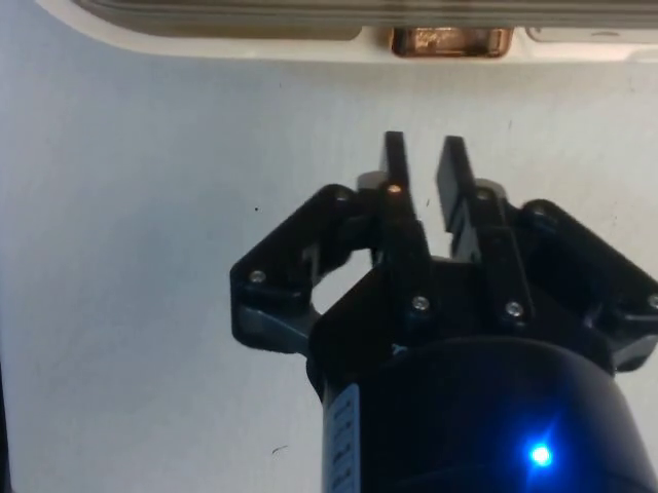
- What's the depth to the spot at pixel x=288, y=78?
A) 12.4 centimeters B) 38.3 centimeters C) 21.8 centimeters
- B) 38.3 centimeters
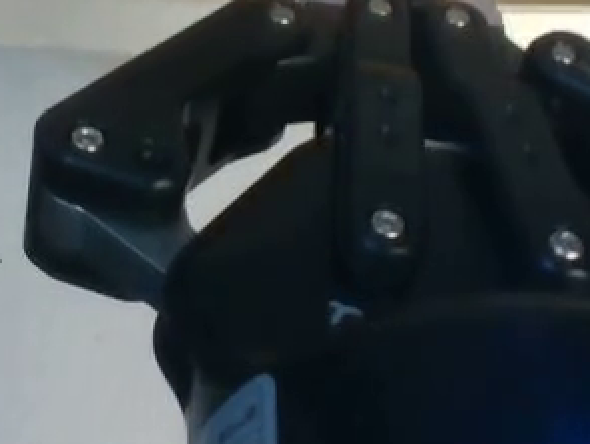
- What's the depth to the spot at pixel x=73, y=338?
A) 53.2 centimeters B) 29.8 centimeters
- A) 53.2 centimeters
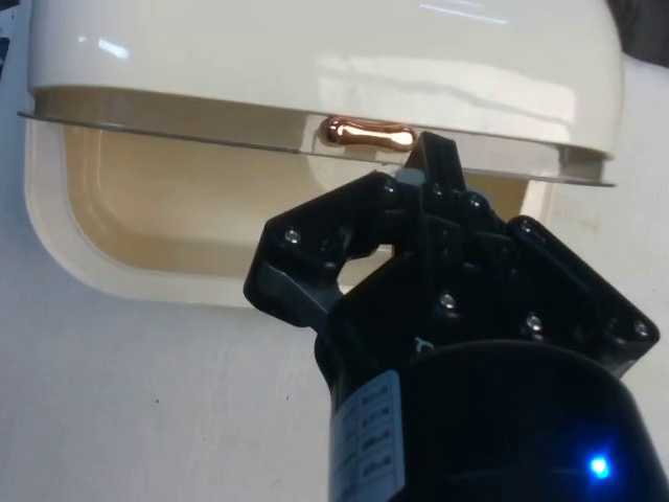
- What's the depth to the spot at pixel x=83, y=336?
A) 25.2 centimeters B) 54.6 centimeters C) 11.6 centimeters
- B) 54.6 centimeters
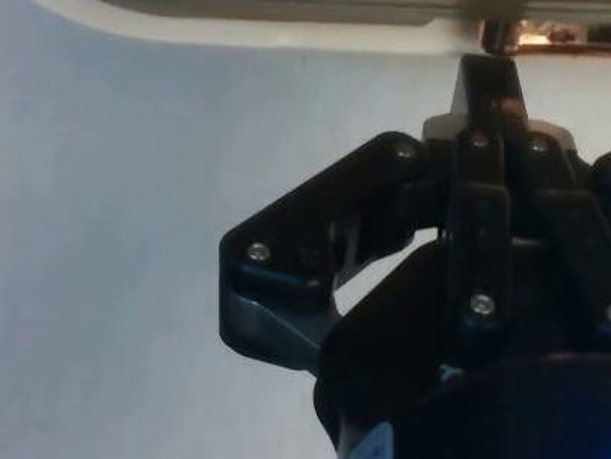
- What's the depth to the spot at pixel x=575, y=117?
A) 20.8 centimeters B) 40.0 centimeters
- B) 40.0 centimeters
